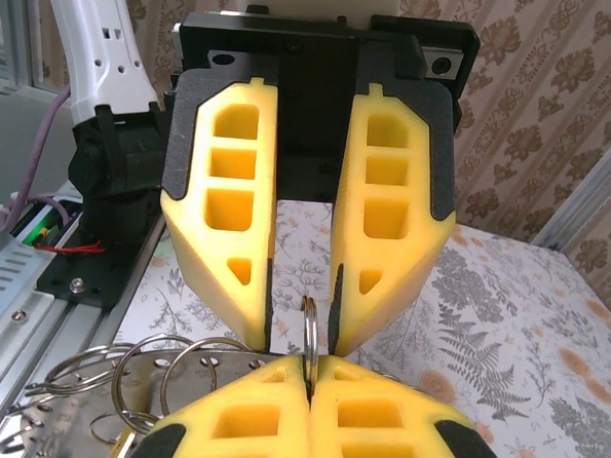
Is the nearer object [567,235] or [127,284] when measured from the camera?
[127,284]

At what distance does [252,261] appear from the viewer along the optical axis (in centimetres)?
8.9

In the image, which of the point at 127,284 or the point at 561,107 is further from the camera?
the point at 561,107

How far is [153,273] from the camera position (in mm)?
418

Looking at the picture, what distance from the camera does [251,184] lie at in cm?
9.6

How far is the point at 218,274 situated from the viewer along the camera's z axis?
88 mm

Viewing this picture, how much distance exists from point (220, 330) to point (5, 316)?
0.180 m

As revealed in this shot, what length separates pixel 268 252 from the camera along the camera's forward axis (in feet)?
0.298

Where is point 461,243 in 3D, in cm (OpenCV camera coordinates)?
(26.3, 2.5, 67.6)

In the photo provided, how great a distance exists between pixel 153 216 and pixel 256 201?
386 mm

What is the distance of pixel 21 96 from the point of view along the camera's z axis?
60.1cm

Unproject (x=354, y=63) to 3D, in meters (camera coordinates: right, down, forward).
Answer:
(0.015, -0.050, 0.119)

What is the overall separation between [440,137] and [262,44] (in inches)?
2.26

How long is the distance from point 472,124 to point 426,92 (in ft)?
2.195

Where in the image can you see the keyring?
(309,330)

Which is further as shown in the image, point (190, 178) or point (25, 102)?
point (25, 102)

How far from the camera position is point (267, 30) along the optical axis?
0.373 feet

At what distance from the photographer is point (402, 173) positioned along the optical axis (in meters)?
0.102
